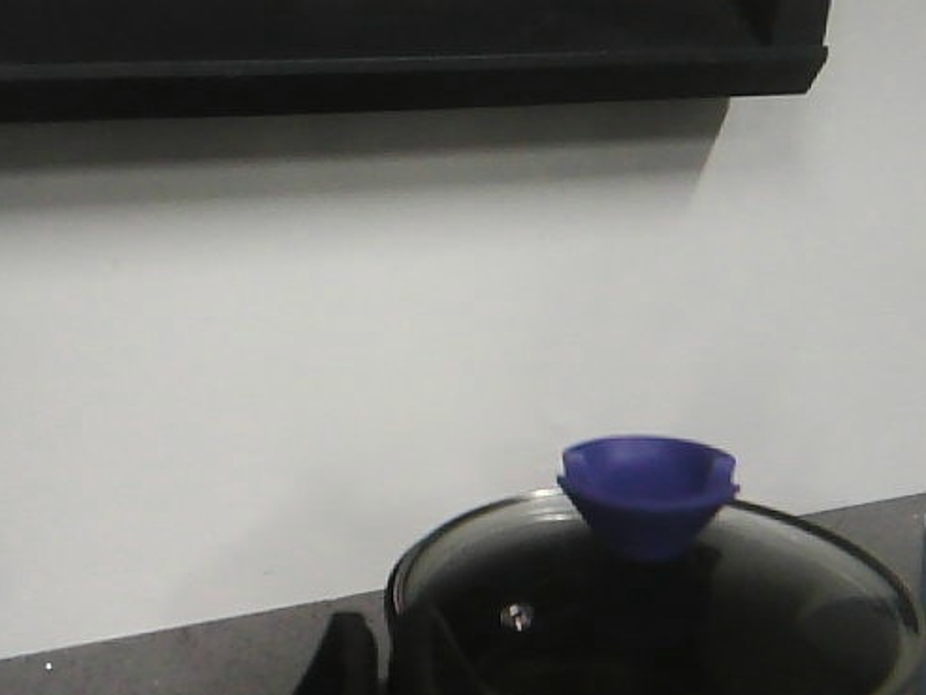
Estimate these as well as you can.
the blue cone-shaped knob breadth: 4.8 centimeters
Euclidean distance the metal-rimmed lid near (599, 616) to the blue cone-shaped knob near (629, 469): 5.3 centimeters
